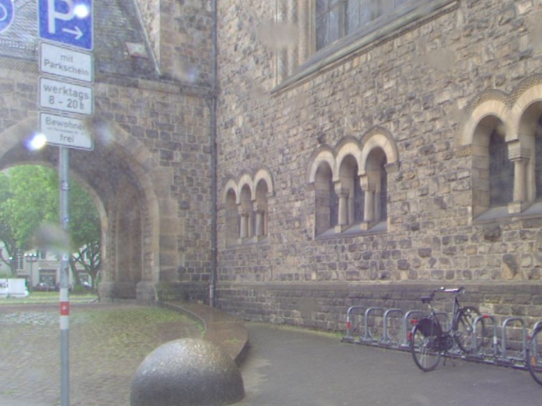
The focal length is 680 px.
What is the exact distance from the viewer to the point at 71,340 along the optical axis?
13.8 metres

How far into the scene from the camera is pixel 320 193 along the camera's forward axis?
15935mm

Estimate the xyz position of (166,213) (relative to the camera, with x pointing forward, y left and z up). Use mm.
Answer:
(20678, 2967, -320)

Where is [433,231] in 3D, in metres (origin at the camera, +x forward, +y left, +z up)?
(11.97, -2.90, -0.47)

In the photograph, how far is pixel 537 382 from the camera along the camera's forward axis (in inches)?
301

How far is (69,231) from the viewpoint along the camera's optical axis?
68914 millimetres

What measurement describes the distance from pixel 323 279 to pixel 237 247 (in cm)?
499

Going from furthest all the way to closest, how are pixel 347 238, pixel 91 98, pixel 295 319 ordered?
pixel 295 319, pixel 347 238, pixel 91 98

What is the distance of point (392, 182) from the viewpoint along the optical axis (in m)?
13.2

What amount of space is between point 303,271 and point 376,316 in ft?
10.8

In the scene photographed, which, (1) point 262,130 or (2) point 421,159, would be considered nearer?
(2) point 421,159

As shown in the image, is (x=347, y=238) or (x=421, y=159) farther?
(x=347, y=238)

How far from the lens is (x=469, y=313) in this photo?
33.4 feet

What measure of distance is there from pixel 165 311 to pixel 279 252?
3772 mm

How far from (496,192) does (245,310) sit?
9.45m

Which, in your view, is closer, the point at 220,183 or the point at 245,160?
the point at 245,160

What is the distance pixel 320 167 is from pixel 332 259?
2.16 metres

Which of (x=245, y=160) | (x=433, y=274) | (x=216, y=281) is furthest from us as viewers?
(x=216, y=281)

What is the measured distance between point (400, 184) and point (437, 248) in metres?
1.64

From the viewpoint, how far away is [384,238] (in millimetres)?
13303

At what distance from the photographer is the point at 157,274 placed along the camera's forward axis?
20644 mm

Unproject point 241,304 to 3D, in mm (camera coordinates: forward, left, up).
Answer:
(19071, 782, -2693)

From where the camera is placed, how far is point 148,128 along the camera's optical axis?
2069 cm
